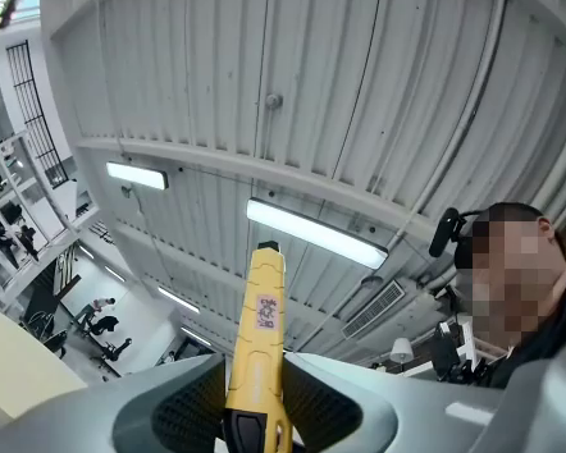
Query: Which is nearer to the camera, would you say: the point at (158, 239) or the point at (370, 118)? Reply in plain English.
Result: The point at (370, 118) sits closer.
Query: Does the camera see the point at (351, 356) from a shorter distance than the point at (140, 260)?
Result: yes
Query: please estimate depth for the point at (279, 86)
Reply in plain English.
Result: 1.36 m or so.
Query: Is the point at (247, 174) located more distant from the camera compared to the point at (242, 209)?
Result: no
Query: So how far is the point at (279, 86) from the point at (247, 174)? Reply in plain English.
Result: Roughly 0.75 m in a straight line.
